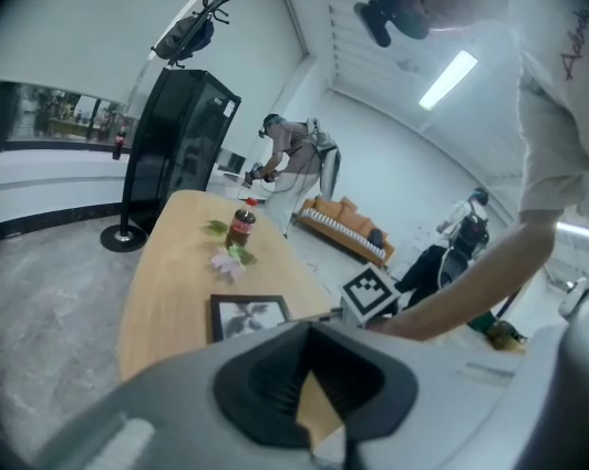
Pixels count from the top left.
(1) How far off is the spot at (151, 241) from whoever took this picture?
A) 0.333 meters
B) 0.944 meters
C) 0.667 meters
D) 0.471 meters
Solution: A) 0.333 meters
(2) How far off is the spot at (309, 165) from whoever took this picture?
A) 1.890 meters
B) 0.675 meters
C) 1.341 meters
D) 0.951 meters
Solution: C) 1.341 meters
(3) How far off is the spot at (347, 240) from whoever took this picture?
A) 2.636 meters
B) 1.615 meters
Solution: A) 2.636 meters
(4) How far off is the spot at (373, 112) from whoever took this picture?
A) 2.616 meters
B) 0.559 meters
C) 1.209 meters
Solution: A) 2.616 meters
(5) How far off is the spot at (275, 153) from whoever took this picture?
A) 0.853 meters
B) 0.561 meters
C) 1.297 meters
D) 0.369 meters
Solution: C) 1.297 meters
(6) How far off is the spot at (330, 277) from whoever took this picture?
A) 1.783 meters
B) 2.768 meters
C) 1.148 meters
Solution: A) 1.783 meters
